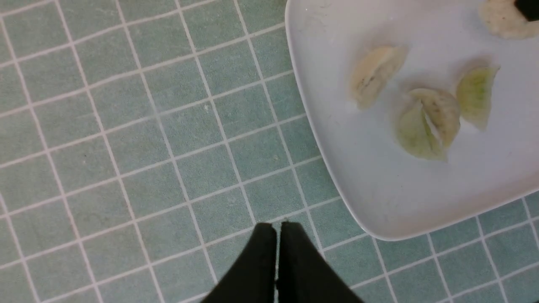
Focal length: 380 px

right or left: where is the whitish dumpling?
Right
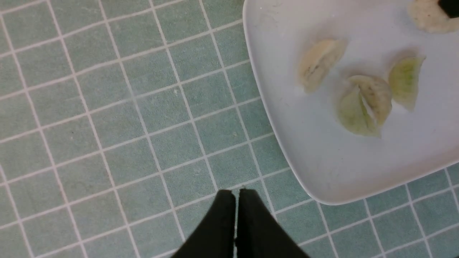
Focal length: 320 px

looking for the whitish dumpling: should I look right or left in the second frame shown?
Right
